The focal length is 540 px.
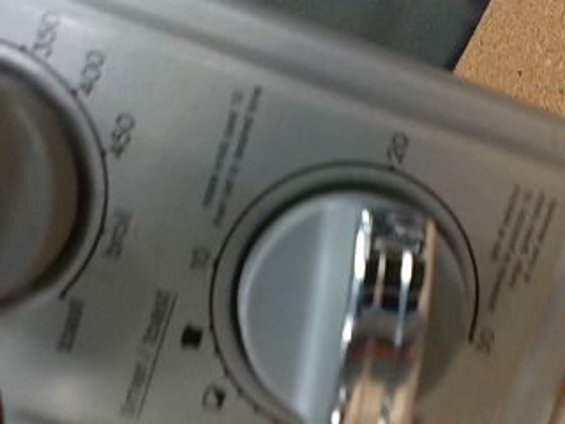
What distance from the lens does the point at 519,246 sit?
0.290ft

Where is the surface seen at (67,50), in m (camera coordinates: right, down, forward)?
(-0.032, -0.023, 0.078)

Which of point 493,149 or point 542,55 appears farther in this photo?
point 542,55

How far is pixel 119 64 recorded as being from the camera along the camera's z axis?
0.079 meters

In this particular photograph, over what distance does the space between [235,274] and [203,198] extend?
0.042 ft

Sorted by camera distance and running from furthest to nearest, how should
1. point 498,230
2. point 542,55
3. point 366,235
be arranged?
point 542,55 > point 498,230 > point 366,235

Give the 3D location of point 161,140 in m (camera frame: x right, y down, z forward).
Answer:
(-0.019, -0.010, 0.080)

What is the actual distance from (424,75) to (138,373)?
0.211 ft

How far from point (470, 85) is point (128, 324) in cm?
6.6

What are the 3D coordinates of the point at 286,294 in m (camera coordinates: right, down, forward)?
(-0.001, 0.012, 0.080)

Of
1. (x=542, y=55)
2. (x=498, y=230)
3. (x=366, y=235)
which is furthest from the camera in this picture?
(x=542, y=55)

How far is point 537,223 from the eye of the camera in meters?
0.088

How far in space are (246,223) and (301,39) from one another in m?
0.029

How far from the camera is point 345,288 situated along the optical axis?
73 millimetres

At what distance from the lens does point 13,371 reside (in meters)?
0.084

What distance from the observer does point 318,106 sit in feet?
0.269

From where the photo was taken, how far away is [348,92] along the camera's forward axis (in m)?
0.082

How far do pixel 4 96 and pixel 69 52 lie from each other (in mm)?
12

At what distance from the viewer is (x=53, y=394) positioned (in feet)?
0.276

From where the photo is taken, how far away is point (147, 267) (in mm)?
82

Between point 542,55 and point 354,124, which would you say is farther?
point 542,55

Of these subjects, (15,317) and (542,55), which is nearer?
(15,317)
